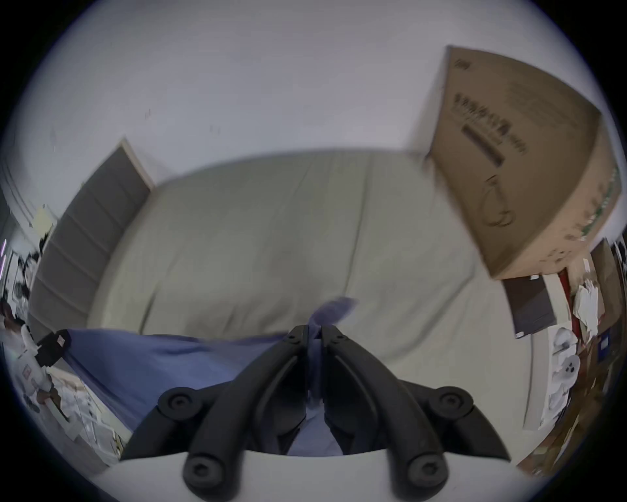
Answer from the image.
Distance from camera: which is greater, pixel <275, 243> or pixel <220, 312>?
pixel <275, 243>
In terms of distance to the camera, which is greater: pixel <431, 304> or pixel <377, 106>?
pixel <377, 106>
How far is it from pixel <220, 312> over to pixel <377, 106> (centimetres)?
82.1 centimetres
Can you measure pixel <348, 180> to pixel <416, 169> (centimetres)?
27.7 centimetres
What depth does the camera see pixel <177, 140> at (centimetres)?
62.6 centimetres
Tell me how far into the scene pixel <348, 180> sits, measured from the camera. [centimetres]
55.5 centimetres
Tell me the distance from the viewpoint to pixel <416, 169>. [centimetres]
57.3 centimetres
